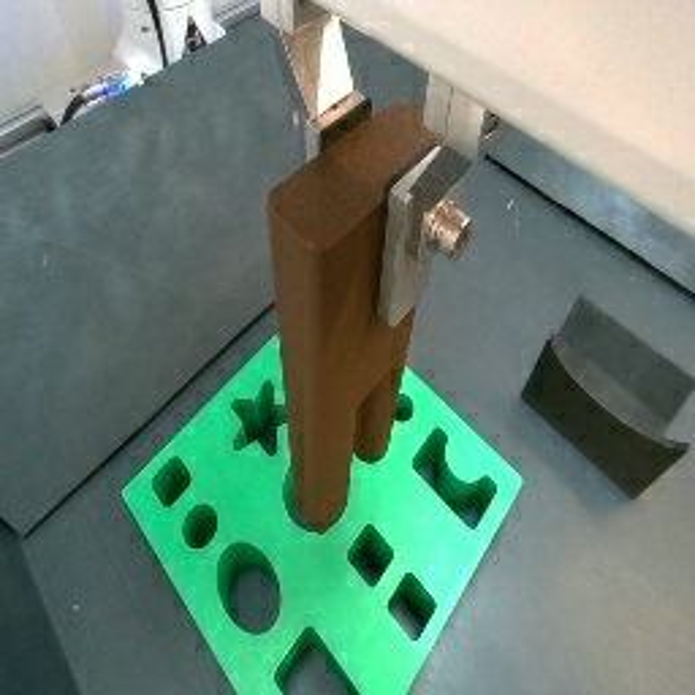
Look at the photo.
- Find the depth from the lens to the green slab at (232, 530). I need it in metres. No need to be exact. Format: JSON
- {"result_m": 0.33}
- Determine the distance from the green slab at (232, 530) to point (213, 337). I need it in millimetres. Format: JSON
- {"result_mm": 178}
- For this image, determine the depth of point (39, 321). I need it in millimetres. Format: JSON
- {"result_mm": 370}
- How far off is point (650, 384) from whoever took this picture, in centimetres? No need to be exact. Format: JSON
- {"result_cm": 42}
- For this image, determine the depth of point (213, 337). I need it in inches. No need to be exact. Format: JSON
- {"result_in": 18}
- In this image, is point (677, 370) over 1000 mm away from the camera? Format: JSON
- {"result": false}
